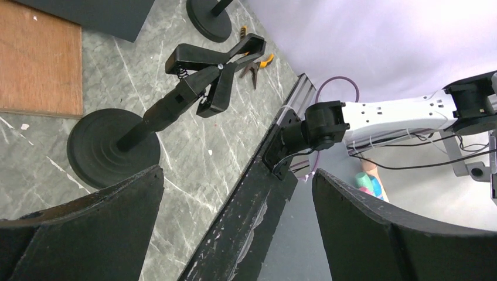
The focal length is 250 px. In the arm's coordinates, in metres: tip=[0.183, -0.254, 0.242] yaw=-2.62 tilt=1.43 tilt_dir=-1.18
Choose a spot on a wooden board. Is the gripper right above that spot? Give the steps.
Wooden board: at (40, 38)
Going straight down, the gripper lands at: (111, 221)
Error right in the picture ~ -0.133 m
Error up in the picture ~ 0.186 m
Picture right, in the arm's axes = (cos(yaw), sin(yaw)) = (cos(-2.62), sin(-2.62)) = (-0.867, -0.498)
Picture up, in the arm's axes = (-sin(yaw), cos(yaw)) = (0.498, -0.867)
Move = error right * picture right + error up * picture up = -0.133 * (-0.867, -0.498) + 0.186 * (0.498, -0.867) = (0.208, -0.095) m
New position = tip + move = (0.183, -0.254) + (0.208, -0.095) = (0.391, -0.349) m
Distance to move = sqrt(0.208**2 + (-0.095)**2) = 0.229 m
Lined up (within 0.02 m)? 0.229 >= 0.02, so no
